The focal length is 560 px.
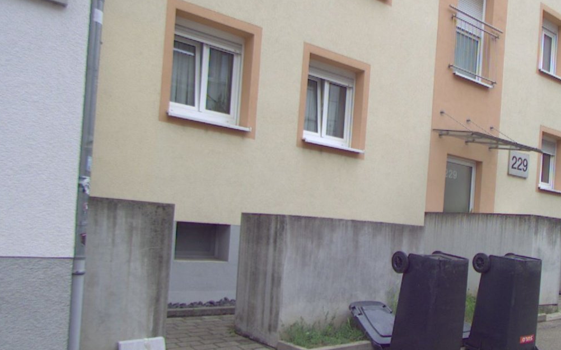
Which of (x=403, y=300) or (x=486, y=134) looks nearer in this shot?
(x=403, y=300)

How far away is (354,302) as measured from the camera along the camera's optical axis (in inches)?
224

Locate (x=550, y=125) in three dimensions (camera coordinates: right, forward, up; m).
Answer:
(6.20, 12.36, 1.12)

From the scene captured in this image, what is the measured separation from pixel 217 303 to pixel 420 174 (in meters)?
4.56

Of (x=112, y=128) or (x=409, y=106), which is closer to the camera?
(x=112, y=128)

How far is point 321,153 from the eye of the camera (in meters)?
8.62

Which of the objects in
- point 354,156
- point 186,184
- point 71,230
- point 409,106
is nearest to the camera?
point 71,230

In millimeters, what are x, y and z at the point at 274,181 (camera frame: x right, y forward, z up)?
(-82, 8112, -94)

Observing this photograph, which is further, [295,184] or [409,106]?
[409,106]

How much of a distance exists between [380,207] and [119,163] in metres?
4.36

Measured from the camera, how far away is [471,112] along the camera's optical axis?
10.7 m

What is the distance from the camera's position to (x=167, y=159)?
23.6 feet

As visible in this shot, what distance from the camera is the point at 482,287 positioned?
5.49 meters

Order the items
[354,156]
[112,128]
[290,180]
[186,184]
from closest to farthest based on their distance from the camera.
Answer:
[112,128]
[186,184]
[290,180]
[354,156]

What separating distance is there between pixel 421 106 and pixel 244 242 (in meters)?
5.25

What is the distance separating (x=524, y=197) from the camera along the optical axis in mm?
11801

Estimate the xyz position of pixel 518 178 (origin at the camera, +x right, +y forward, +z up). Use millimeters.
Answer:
(5168, 11663, -48)

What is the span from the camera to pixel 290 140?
8283mm

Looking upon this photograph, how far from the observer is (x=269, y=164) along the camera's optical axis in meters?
8.05

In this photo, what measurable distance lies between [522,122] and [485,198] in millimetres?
2059

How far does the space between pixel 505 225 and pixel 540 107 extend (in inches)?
213

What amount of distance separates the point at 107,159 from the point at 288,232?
8.69 ft

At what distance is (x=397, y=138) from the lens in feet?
31.3
